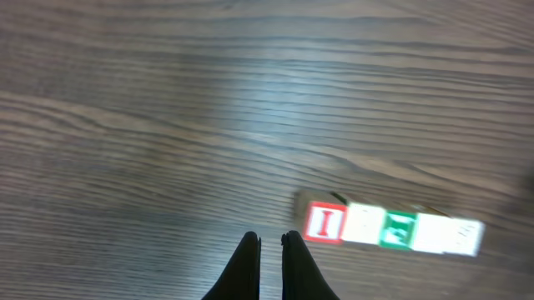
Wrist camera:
[request] The red-bordered block at (327, 213) — how wide is it in reality? Reply in plain English.
[reply] roughly 2.9 cm
[request] Quick one: depth of the red-bordered block at (327, 213)? Reply in plain English.
[reply] It's about 19.7 cm away.
